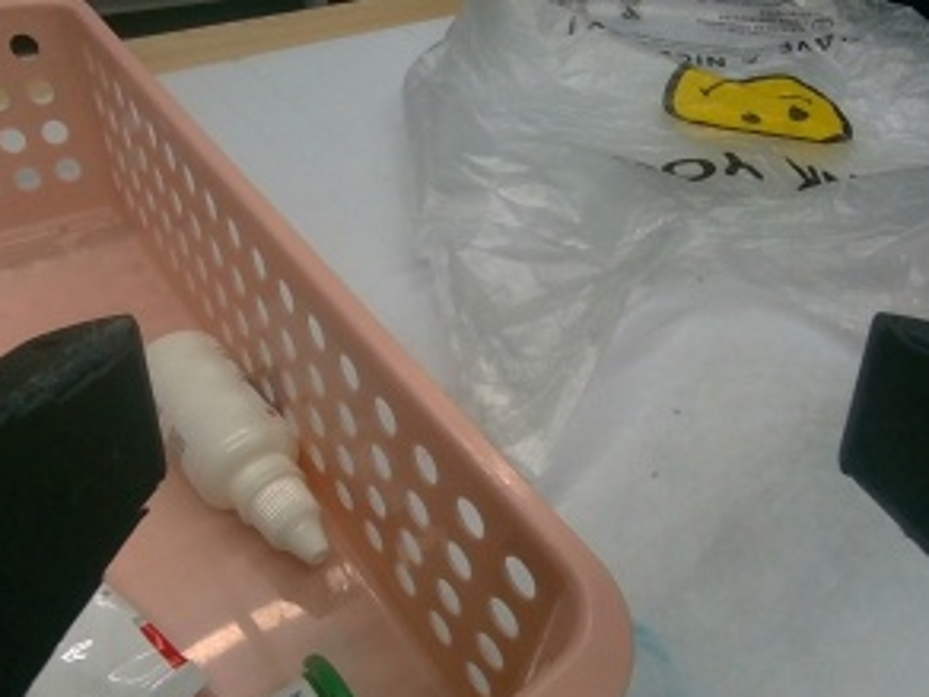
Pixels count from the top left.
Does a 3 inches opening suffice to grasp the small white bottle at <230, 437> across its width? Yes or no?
yes

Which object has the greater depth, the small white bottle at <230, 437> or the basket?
the basket

